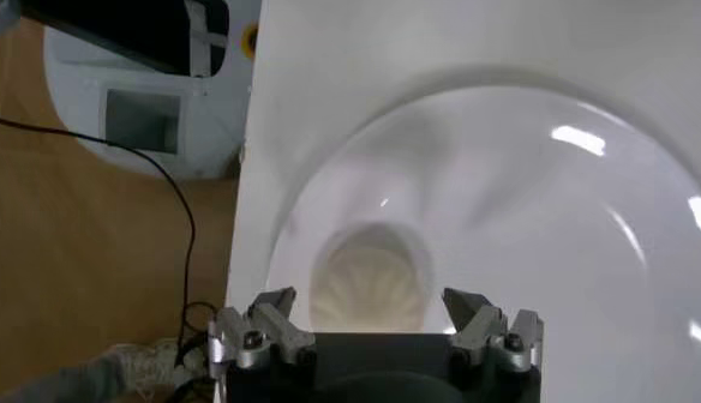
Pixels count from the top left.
Q1. As seen in the photo, which lies farther from the camera: the surface at column 521, row 370 or the surface at column 19, row 347?
A1. Of the surface at column 521, row 370 and the surface at column 19, row 347, the camera is farther from the surface at column 19, row 347.

Q2. how far between the surface at column 568, row 50 and the surface at column 48, row 361
A2. The Euclidean distance from the surface at column 568, row 50 to the surface at column 48, row 361 measures 145.5 centimetres.

Q3. Hey, which is nearer the camera, the surface at column 48, row 361 or the surface at column 687, row 116?
A3. Of the surface at column 48, row 361 and the surface at column 687, row 116, the shallower in depth is the surface at column 687, row 116.

Q4. In this image, is the surface at column 347, row 128 over 20 centimetres away from the camera? Return a boolean.
A4. True

Q5. how far the surface at column 19, row 347 from the surface at column 624, row 272
A5. The 3D distance between the surface at column 19, row 347 and the surface at column 624, row 272 comes to 149.1 centimetres.

Q6. Can you measure the surface at column 521, row 370 to the surface at column 687, row 116?
A6. The estimated distance from the surface at column 687, row 116 to the surface at column 521, row 370 is 25.5 centimetres.

Q7. Depth estimate for the surface at column 624, row 272, please.
A7. In camera coordinates, the surface at column 624, row 272 has a depth of 27.7 centimetres.

